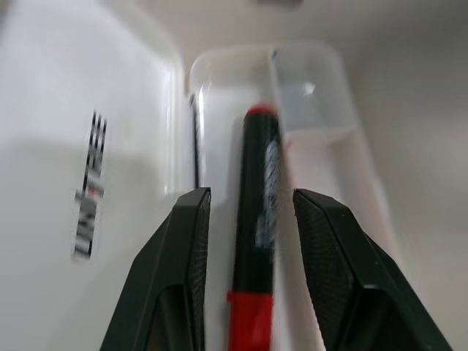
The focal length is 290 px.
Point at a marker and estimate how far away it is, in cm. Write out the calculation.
Pixel: (257, 220)
Edges: (237, 227), (274, 229)
Size in the image = sqrt((274 - 237)^2 + (229 - 227)^2) = 37 px
Real size: about 1.6 cm
Distance from the camera = focal length * real size / size in the image = 290 * 1.6 / 37 = 12.5 cm
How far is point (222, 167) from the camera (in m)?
0.15
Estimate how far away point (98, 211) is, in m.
0.10
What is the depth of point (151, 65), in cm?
15.2
